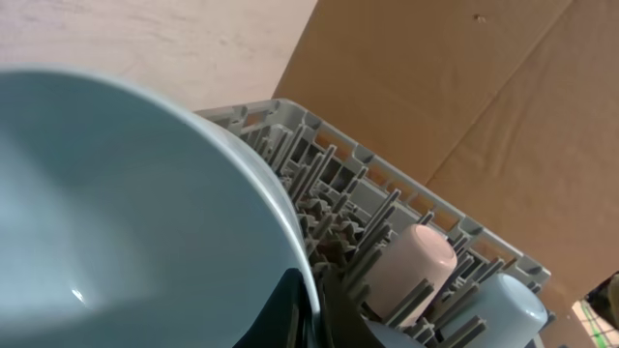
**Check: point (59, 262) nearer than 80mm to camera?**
no

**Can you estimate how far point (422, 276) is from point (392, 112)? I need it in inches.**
18.4in

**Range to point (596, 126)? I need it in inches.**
22.9in, roughly.

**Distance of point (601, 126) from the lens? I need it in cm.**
Roughly 57.8cm from the viewpoint.

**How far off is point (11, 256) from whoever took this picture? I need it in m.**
About 0.105m from the camera.

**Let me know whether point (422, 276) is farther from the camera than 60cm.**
no

